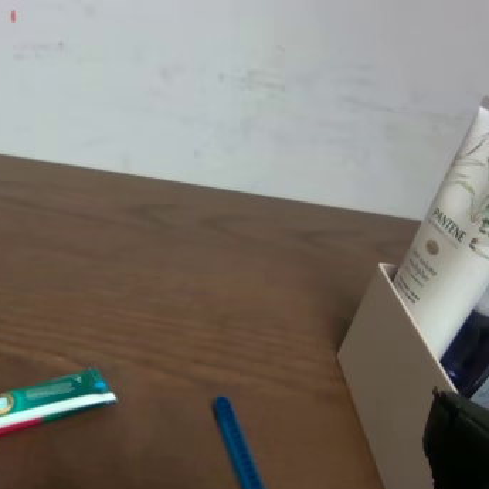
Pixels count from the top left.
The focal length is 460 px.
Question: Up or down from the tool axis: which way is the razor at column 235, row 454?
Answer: down

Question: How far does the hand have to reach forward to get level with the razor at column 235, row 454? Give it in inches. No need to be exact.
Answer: roughly 5 inches

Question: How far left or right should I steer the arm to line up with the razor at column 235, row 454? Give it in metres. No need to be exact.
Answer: 0.02 metres right

